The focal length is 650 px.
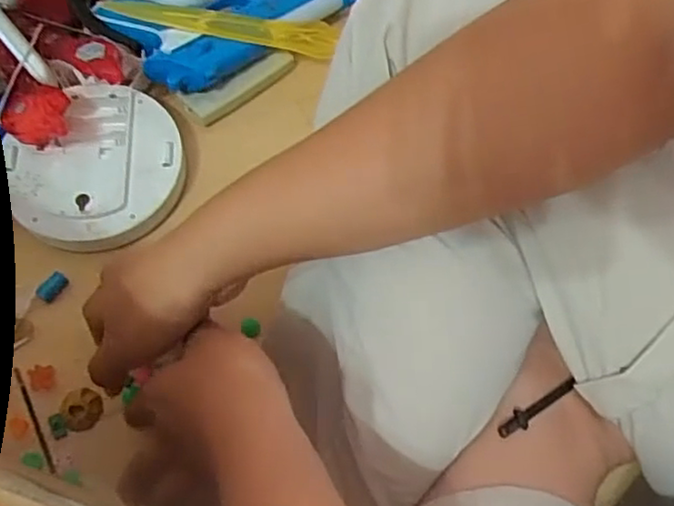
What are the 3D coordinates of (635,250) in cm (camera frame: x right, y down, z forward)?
(14.5, -0.1, 32.0)

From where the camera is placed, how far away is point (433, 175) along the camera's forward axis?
0.921ft

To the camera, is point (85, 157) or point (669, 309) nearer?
point (669, 309)

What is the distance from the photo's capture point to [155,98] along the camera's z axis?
0.527 metres

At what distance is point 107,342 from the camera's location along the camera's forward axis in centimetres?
34.5

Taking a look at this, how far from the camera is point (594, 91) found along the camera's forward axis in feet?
0.837

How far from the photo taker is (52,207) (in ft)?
1.538

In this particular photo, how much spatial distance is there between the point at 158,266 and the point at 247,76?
0.912 feet

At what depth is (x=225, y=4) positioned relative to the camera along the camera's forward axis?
1.862 feet

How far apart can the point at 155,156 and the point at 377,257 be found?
0.244 meters

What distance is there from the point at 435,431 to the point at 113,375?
0.185 meters

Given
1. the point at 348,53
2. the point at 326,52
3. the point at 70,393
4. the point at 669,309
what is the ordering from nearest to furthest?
the point at 669,309
the point at 348,53
the point at 70,393
the point at 326,52

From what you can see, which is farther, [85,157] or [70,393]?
[85,157]

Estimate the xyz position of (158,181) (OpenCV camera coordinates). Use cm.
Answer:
(-13.4, -5.4, 48.5)

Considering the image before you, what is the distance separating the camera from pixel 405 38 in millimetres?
335

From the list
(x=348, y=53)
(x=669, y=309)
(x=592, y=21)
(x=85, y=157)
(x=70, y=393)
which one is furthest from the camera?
(x=85, y=157)

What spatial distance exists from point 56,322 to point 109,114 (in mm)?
166

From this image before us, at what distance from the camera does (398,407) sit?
33.4 cm

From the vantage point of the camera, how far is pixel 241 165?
54.3 cm

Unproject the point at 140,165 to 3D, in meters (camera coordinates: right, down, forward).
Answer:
(-0.148, -0.066, 0.488)

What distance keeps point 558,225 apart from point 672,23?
0.360ft

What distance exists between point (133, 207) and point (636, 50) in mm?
348

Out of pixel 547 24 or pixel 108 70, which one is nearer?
pixel 547 24
